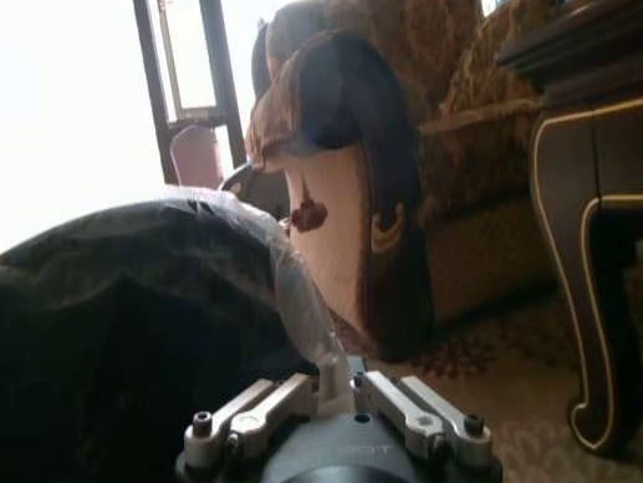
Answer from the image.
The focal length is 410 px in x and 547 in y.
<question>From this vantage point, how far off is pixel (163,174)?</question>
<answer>309.4 cm</answer>
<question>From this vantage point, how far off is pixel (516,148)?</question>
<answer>109.0 cm</answer>
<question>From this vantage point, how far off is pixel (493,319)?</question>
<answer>117.7 cm</answer>
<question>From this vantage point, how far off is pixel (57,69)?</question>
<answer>297.4 cm</answer>
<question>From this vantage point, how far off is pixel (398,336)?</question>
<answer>107.5 cm</answer>
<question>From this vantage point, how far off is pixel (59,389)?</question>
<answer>20.6 cm</answer>
